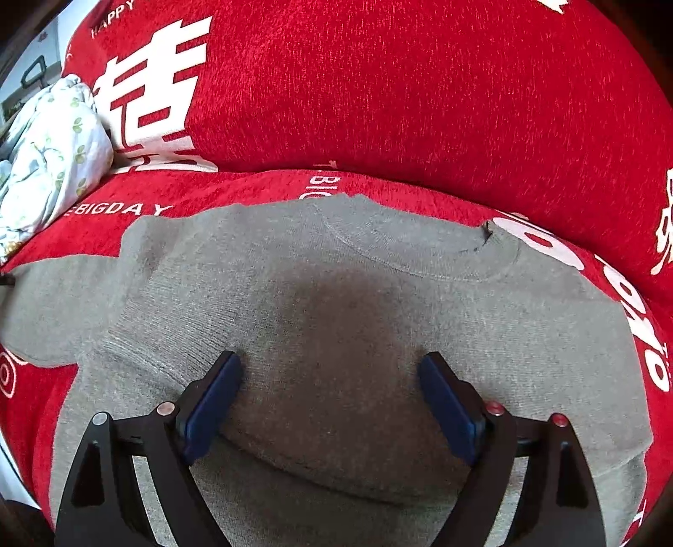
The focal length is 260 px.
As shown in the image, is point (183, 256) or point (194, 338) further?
point (183, 256)

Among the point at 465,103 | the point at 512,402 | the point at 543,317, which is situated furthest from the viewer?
the point at 465,103

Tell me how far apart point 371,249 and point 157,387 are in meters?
0.156

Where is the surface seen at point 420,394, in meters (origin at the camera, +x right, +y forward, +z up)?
(0.042, 0.107, -0.050)

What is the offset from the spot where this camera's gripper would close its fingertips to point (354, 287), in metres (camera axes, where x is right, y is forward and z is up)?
(0.013, 0.021, 0.036)

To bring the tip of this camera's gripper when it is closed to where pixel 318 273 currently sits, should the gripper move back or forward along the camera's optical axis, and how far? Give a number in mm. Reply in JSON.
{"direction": "forward", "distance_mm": 29}

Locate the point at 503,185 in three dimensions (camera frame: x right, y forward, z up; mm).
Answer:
(185, 214, 108)

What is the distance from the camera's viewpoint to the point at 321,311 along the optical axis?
13.9 cm

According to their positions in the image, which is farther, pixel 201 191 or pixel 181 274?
pixel 201 191

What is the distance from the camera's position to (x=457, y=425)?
7.0cm

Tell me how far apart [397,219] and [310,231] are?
2.95 inches

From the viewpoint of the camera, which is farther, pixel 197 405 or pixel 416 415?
pixel 416 415

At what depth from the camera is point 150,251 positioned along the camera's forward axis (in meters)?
0.165

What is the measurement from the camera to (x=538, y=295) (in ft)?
0.487

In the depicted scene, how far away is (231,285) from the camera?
0.489 ft

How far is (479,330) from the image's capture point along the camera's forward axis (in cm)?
13.1

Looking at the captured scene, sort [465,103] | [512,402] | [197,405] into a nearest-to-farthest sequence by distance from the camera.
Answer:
[197,405], [512,402], [465,103]

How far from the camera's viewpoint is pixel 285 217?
0.196m

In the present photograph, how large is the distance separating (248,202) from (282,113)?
10.7 cm

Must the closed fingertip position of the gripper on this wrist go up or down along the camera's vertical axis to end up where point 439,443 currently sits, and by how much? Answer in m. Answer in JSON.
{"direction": "down", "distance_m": 0.031}

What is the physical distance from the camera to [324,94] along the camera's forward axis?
0.204 m

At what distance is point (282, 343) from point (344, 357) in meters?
0.031

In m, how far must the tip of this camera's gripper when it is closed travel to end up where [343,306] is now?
0.029

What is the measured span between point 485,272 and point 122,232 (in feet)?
1.200

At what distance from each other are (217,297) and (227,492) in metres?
0.106

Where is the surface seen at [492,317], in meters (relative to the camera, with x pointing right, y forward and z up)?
(0.100, 0.137, -0.019)

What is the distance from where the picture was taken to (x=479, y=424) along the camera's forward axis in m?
0.062
